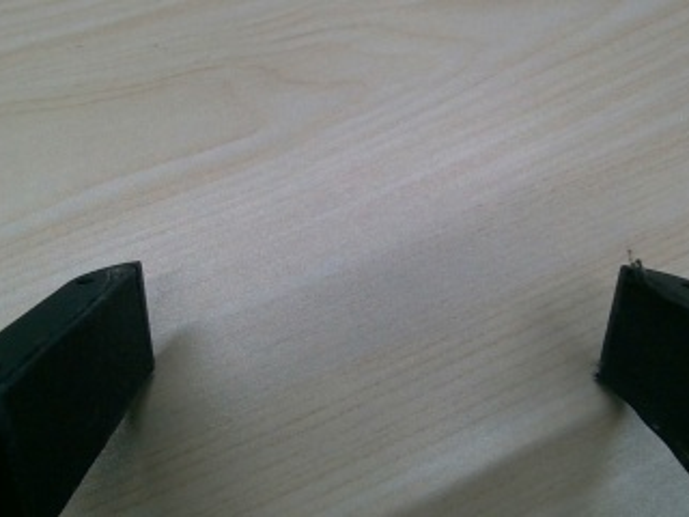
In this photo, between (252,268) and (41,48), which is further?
(41,48)

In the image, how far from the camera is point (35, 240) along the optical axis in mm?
112

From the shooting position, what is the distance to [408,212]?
0.383 ft

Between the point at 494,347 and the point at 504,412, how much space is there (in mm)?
14

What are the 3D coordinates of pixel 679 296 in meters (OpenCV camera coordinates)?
(0.051, 0.006, 0.072)

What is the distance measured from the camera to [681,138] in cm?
12.7

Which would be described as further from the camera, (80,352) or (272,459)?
(272,459)

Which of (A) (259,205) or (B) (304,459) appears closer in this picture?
(B) (304,459)

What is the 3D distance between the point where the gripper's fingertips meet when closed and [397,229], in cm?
1.6

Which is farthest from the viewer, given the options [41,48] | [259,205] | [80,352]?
[41,48]

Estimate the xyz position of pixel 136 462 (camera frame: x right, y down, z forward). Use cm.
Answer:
(-4.1, 4.0, 9.1)

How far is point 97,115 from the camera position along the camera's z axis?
12.9 centimetres

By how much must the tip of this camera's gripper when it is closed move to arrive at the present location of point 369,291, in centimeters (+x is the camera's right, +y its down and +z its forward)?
(-0.1, 0.0, -0.6)

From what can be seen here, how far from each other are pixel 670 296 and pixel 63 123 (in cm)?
14.7

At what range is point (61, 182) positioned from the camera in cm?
11.9

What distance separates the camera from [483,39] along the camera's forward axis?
144mm

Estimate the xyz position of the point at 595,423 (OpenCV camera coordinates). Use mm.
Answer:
(51, 33, 95)

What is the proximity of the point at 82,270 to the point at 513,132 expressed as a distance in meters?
0.116

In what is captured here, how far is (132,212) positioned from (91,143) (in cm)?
2.7

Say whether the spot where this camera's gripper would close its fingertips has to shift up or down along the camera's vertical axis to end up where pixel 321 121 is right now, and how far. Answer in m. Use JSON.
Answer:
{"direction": "up", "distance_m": 0.045}

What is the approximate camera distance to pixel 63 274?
0.355 feet

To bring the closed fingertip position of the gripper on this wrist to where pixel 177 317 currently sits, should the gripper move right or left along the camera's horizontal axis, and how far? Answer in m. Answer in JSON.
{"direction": "left", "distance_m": 0.045}

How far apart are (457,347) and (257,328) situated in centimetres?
4.4

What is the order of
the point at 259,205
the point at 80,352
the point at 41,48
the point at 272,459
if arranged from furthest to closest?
the point at 41,48 > the point at 259,205 > the point at 272,459 > the point at 80,352

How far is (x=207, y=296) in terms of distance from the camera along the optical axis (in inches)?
4.20

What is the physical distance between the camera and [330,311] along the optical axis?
105 mm

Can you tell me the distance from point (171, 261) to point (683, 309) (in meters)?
0.101
